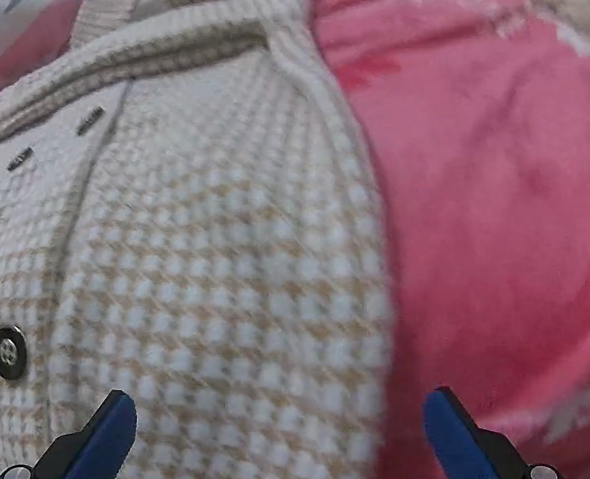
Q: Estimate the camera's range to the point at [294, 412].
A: 126 mm.
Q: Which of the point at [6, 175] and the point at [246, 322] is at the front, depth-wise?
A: The point at [246, 322] is closest.
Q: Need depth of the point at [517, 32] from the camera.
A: That's 297 mm.
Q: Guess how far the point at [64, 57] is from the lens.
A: Estimated at 386 mm.
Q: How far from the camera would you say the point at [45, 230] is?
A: Around 191 mm.
